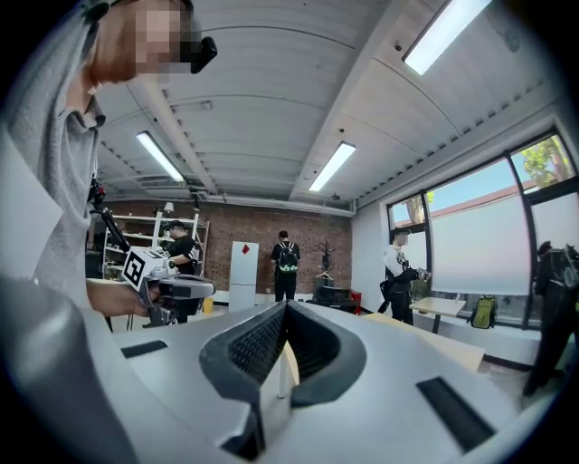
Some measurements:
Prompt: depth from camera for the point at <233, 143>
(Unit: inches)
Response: ~69.3 inches

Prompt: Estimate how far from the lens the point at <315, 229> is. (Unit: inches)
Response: ~139.0 inches

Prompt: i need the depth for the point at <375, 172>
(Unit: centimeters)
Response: ~216.1 centimeters

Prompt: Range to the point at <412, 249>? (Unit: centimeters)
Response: ~210.8 centimeters

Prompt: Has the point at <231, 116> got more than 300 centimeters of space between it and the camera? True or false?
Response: false

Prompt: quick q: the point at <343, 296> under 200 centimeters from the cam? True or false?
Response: true

